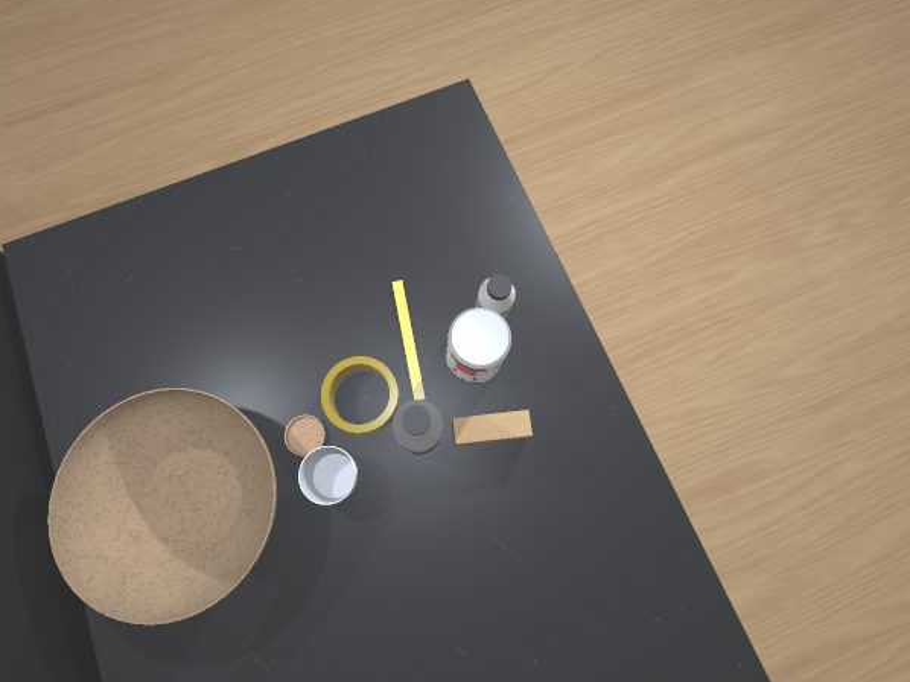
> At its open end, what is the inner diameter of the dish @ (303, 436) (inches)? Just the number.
2
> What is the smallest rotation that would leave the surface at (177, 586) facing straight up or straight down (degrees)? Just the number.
45
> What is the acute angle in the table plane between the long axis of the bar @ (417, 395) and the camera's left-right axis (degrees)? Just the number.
78
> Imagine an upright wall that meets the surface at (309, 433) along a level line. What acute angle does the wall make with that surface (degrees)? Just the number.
90
